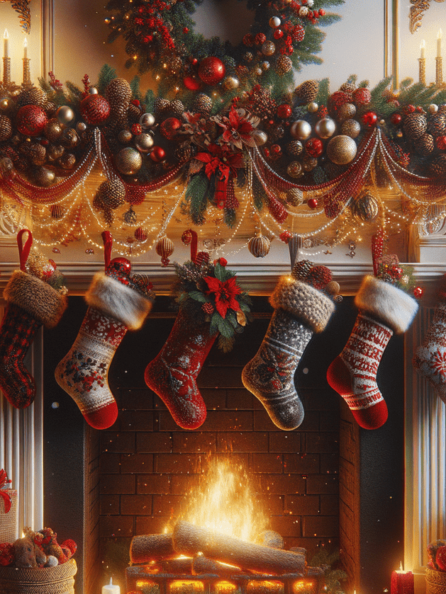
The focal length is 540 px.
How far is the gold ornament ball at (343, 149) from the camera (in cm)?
235.2
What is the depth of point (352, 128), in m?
2.350
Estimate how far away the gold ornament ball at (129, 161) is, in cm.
235.9
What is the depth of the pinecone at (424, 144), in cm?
237.3
